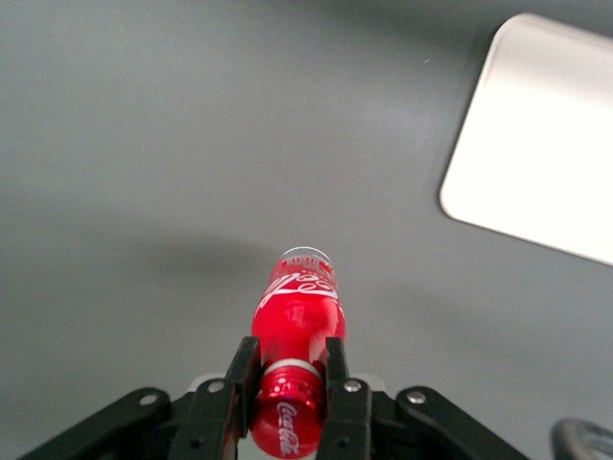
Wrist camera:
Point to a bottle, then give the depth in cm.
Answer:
<300, 305>, 16.6 cm
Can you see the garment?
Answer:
No
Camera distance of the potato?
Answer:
Not in the image
